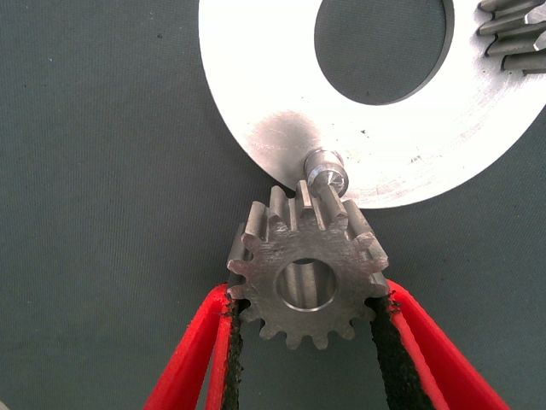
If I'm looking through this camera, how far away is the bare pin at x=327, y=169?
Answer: 11.5 cm
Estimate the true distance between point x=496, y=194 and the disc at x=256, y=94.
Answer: 11.5 cm
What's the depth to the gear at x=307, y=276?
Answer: 9.4 cm
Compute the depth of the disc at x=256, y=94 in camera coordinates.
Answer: 12.9 cm
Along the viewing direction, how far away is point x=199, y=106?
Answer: 13.9 cm
